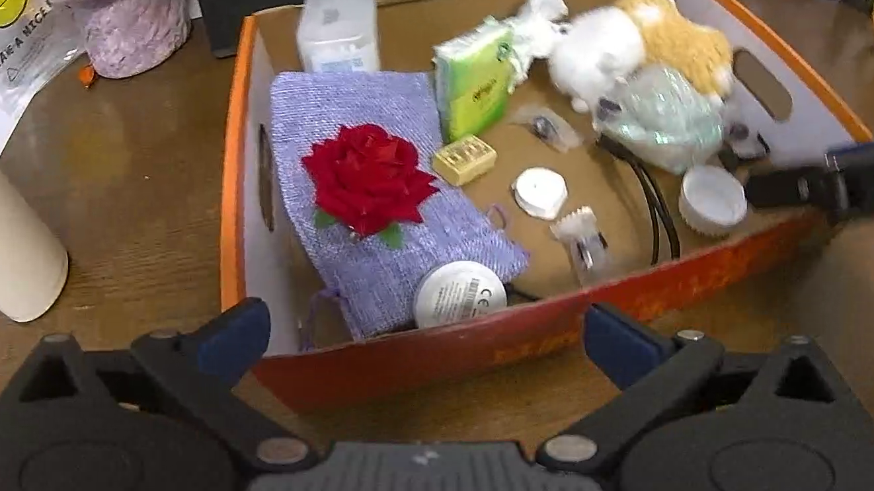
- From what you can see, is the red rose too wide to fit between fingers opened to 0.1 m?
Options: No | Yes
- No
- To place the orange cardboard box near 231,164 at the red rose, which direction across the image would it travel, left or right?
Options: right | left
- right
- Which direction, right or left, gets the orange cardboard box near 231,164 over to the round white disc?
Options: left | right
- right
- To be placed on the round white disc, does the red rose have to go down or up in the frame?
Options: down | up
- down
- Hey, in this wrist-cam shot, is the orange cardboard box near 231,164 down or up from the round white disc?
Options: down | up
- up
